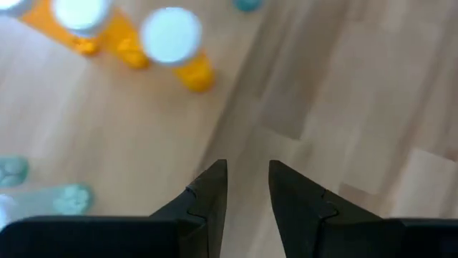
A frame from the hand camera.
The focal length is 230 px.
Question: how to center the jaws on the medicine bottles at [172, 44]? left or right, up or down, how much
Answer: Slide 3.7 centimeters to the left and 5.6 centimeters up.

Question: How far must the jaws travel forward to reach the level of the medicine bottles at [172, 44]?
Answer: The medicine bottles at [172, 44]: 1.5 centimeters.

